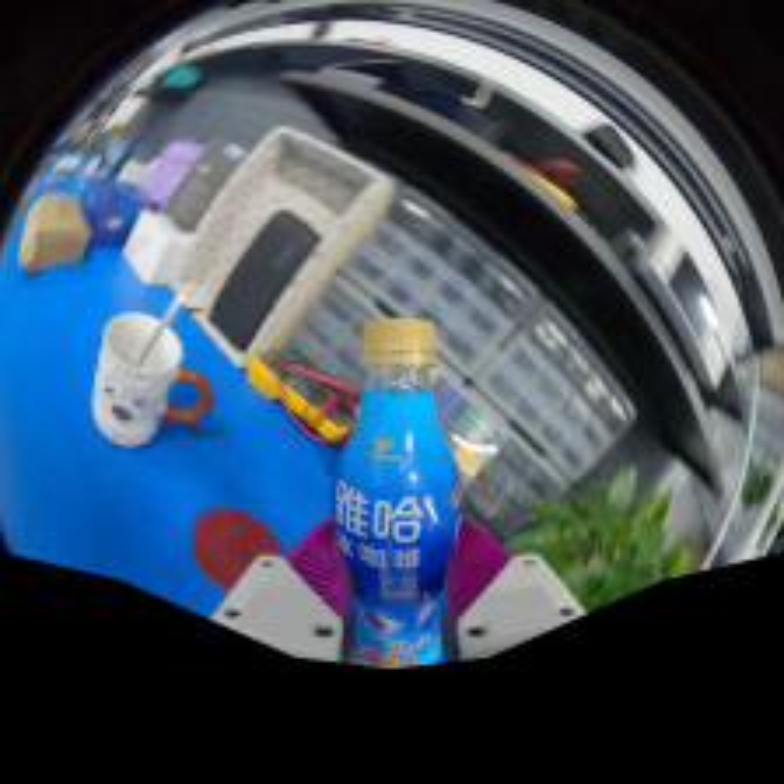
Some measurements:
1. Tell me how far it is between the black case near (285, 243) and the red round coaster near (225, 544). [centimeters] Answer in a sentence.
A string stretched from the black case near (285, 243) to the red round coaster near (225, 544) would measure 37.7 cm.
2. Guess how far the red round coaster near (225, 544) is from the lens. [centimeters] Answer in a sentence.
The red round coaster near (225, 544) has a depth from the camera of 20.8 cm.
